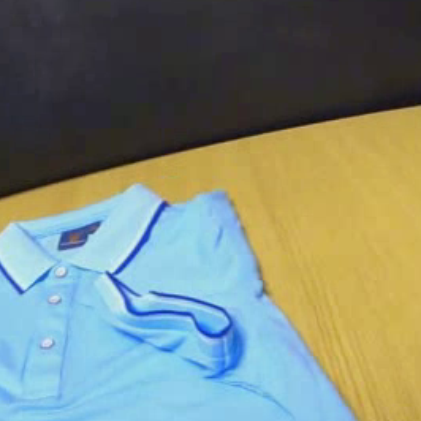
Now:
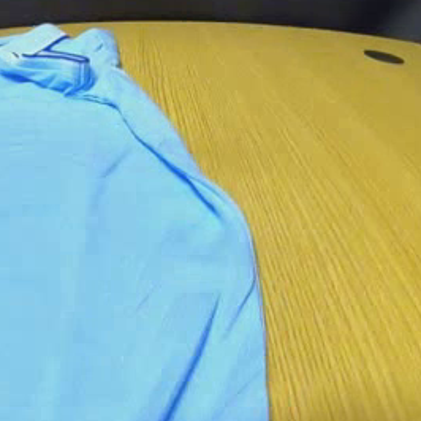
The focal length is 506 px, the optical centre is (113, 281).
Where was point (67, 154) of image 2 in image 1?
out of view
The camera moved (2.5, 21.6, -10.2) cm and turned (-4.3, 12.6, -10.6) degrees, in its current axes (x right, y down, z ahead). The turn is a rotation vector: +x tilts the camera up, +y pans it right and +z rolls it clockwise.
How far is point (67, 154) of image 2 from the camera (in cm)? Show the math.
Same point in image 1: out of view, so can't triangulate
Depth by eye: about 31.7 cm
